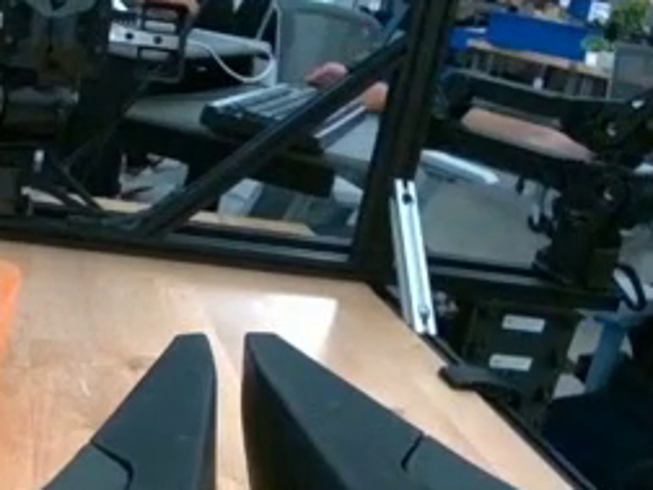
- What's the camera depth reading for point (545, 480)? (in centimetres) Answer in a sentence.
- I'd say 56 cm.
- Please estimate how far point (545, 480) lies from point (50, 364). (in centimetres) Tell me briefly.
- Somewhere around 32 cm.
- For point (19, 3) and point (579, 3), which is farther from the camera? Tell me briefly.
- Point (579, 3).
